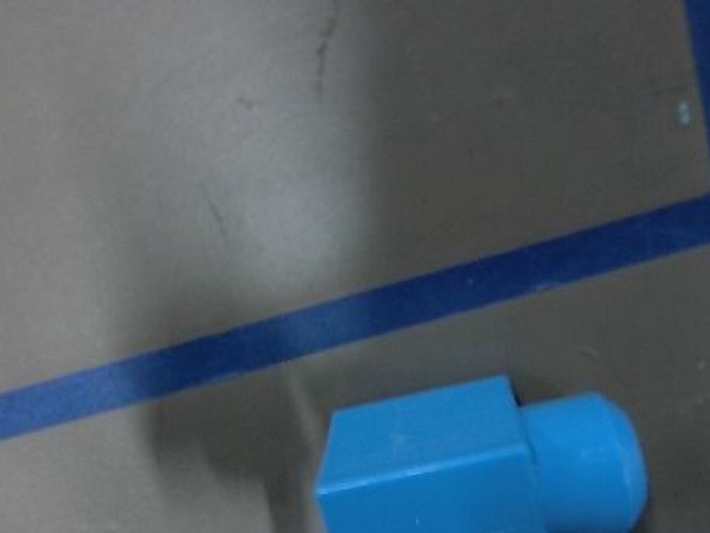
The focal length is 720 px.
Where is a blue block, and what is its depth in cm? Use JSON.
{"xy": [457, 491], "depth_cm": 11.8}
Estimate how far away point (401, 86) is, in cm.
13.0
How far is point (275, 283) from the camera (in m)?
0.14
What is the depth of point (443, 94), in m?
0.13
